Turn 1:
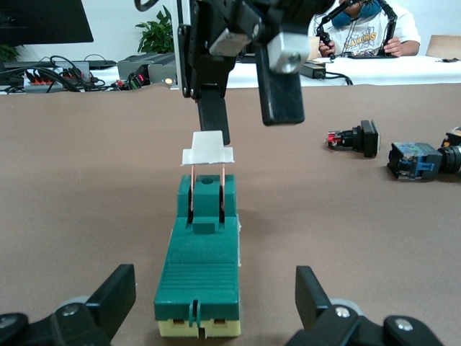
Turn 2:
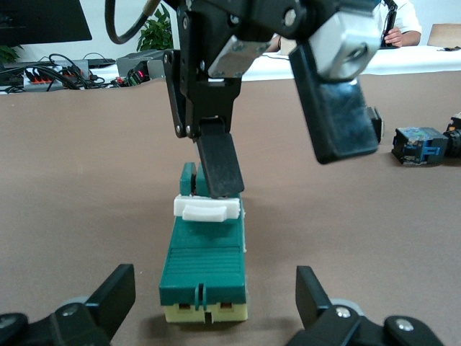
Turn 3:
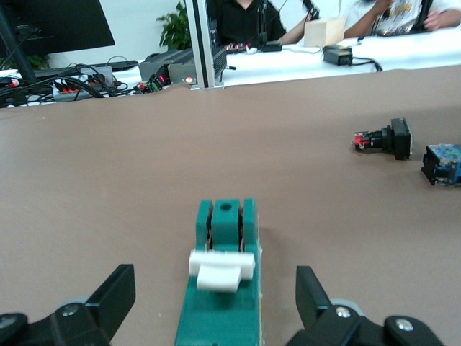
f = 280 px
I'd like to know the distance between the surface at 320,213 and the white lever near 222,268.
131 millimeters
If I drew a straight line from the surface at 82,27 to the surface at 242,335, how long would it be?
1051 millimeters
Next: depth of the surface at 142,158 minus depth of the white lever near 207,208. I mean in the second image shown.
164 millimeters
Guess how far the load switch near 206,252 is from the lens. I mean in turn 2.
155 millimeters
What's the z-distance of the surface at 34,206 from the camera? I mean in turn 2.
253 millimeters
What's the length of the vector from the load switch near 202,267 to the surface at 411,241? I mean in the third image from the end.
168 millimeters
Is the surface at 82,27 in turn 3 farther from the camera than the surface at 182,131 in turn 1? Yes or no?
yes
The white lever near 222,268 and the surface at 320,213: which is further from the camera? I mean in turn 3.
the surface at 320,213
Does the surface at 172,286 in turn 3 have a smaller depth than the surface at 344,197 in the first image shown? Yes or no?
yes
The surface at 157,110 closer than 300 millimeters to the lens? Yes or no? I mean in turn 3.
no
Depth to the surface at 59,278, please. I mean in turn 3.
221 millimeters
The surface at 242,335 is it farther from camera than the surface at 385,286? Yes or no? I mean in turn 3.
no
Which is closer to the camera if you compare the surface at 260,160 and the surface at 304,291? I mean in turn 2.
the surface at 304,291
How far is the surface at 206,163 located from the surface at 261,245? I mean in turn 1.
76 millimeters
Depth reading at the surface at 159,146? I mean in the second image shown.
363 millimeters
